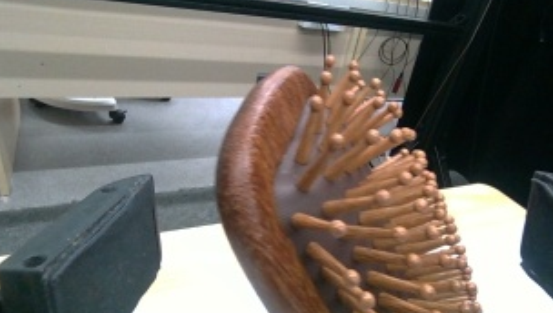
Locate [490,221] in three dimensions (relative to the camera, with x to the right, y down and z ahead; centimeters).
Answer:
(26.1, 7.9, 46.5)

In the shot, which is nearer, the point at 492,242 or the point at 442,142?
the point at 492,242

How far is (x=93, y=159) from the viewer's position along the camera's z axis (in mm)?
1495

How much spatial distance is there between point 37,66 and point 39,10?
15.6 centimetres

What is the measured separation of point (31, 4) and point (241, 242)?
1.21 m

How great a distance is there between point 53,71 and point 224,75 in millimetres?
499

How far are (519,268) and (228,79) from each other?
113.8 centimetres

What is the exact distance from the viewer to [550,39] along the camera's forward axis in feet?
3.93

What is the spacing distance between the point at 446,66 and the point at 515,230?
958 millimetres

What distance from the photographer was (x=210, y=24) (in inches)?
48.61

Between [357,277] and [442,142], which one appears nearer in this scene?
[357,277]

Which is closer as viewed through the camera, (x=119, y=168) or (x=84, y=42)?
(x=84, y=42)

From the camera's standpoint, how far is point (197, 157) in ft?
5.32

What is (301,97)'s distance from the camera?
0.313 feet

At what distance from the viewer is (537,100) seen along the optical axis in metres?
1.25

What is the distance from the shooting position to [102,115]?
1793 mm

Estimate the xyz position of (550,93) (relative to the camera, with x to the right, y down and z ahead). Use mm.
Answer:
(880, -202, 1216)

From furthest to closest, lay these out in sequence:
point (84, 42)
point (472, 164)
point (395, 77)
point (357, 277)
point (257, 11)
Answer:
point (395, 77)
point (472, 164)
point (84, 42)
point (257, 11)
point (357, 277)

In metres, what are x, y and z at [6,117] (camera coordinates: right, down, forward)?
(-0.894, -0.129, 1.359)

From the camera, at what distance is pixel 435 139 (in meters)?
1.35

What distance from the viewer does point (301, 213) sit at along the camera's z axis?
72 millimetres

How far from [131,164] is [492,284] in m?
1.37

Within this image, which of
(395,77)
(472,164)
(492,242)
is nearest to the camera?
(492,242)
